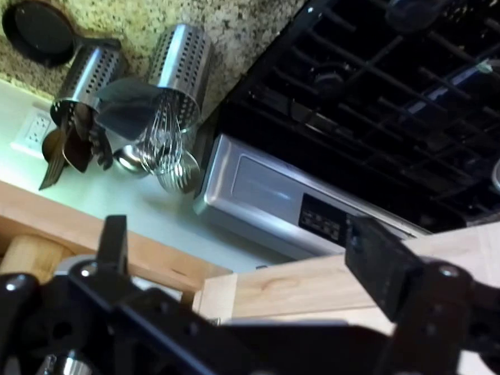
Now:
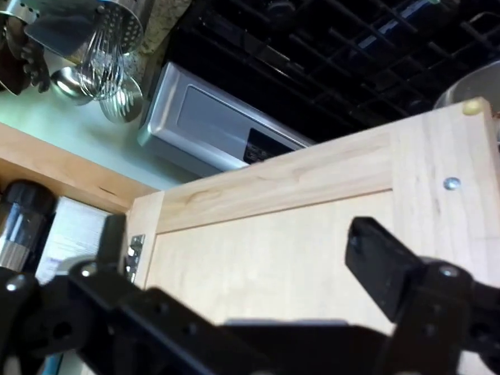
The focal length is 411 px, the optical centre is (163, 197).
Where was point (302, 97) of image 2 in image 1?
[353, 160]
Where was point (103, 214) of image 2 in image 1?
[172, 291]
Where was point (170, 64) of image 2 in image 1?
[222, 135]
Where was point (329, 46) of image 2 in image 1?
[378, 112]
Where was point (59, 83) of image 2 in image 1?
[120, 159]
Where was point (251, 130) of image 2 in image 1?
[305, 195]
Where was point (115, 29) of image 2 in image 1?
[171, 107]
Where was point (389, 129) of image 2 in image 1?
[478, 231]
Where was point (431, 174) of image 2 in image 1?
out of view
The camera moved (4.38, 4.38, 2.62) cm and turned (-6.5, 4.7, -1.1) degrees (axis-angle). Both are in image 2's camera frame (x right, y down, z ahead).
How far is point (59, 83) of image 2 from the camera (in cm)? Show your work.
In image 1: (120, 159)
Lens distortion: small
With the camera's turn undone = (120, 159) rotated by (6.5, -4.7, 1.1) degrees = (86, 109)
Shift in x = 86 − 59 = 27 px
Pixels from centre = 86 − 163 = -77 px
Depth = (focal length × move right − pixels from centre × move ahead) / shift = (411 × 4.38 − (-77) × 2.62) / 27 = (1800.18 − (-201.74)) / 27 = 2001.92 / 27 = 74.1 cm
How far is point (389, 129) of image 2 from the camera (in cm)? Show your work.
In image 1: (478, 231)
Lens distortion: small
With the camera's turn undone = (478, 231) rotated by (6.5, -4.7, 1.1) degrees = (426, 189)
Shift in y = 189 − 129 = 60 px
Pixels from centre = 189 − 197 = -8 px
Depth = (focal length × move down − pixels from centre × move ahead) / shift = (411 × 4.38 − (-8) × 2.62) / 60 = (1800.18 − (-20.96)) / 60 = 1821.14 / 60 = 30.4 cm
